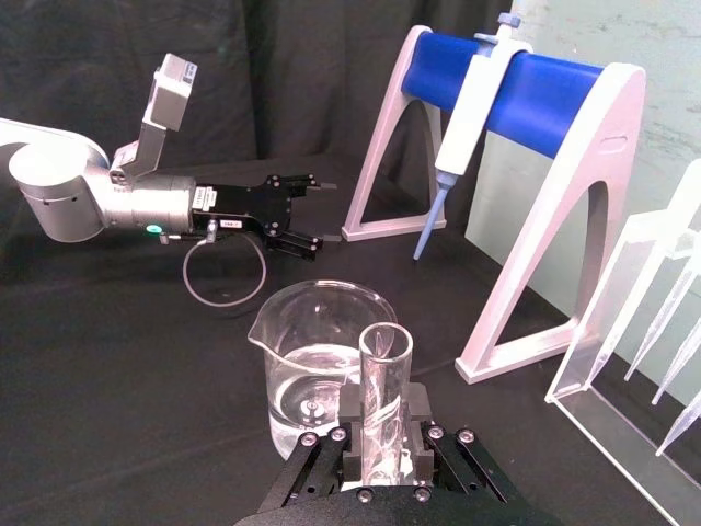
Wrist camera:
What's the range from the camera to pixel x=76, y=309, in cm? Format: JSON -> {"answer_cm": 46.2}
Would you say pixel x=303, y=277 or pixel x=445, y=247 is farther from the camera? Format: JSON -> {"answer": "pixel x=445, y=247"}
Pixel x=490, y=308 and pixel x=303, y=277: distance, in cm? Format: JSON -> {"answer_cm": 24.1}
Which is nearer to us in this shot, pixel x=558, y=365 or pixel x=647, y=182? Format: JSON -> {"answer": "pixel x=558, y=365"}
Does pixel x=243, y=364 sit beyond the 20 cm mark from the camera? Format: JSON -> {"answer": true}
